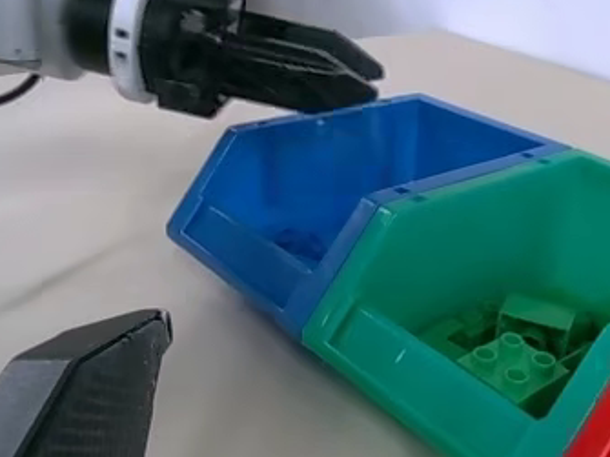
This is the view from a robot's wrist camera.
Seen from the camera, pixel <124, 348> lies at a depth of 8.9 cm.
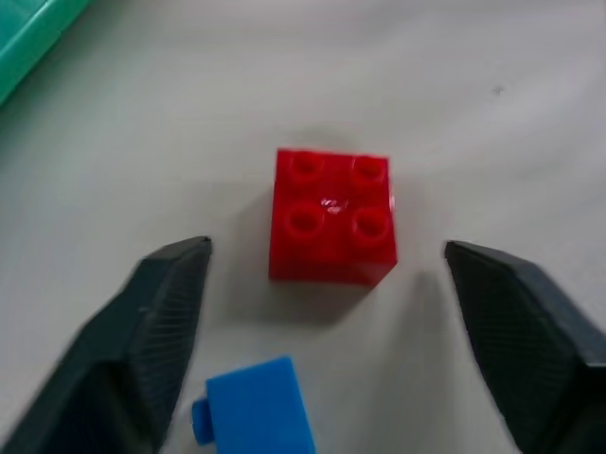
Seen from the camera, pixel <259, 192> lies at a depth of 12.7 cm.
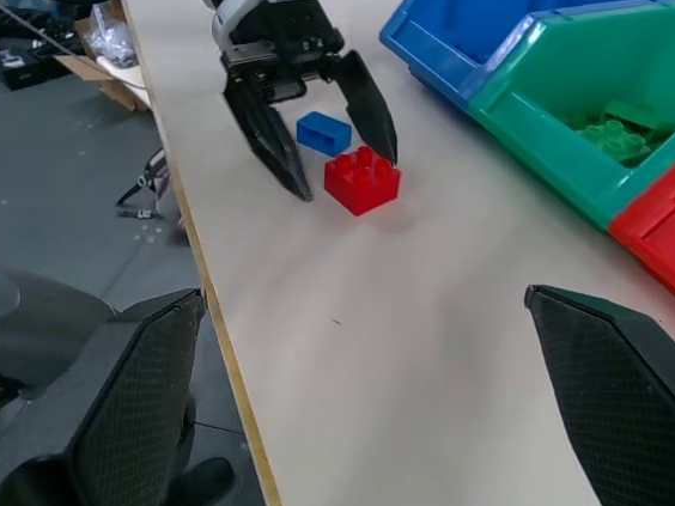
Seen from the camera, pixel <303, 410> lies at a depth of 19.4 cm.
